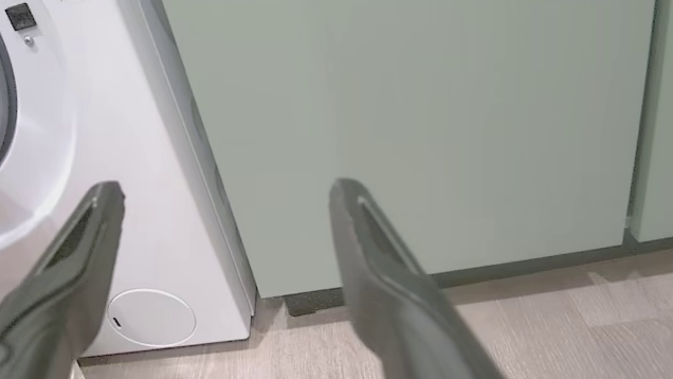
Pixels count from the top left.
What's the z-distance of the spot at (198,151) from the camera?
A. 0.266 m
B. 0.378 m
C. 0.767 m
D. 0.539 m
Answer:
D
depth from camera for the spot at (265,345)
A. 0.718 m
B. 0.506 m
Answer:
A
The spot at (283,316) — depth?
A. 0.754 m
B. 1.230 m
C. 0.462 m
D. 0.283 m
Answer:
A
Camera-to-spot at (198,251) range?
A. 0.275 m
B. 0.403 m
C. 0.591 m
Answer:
C
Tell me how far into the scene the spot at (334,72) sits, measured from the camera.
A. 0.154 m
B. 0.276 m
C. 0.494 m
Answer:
C
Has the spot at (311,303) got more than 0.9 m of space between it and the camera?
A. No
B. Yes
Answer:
A
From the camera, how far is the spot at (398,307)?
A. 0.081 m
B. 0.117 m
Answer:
A
